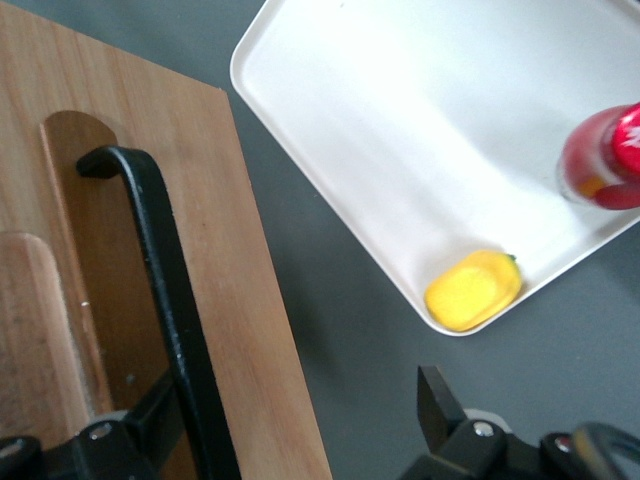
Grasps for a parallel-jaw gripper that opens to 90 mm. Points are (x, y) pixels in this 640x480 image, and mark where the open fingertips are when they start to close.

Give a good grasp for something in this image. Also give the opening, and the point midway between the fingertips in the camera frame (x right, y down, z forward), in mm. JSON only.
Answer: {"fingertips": [[447, 253], [508, 325]], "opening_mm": 78, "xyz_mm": [131, 41, 330]}

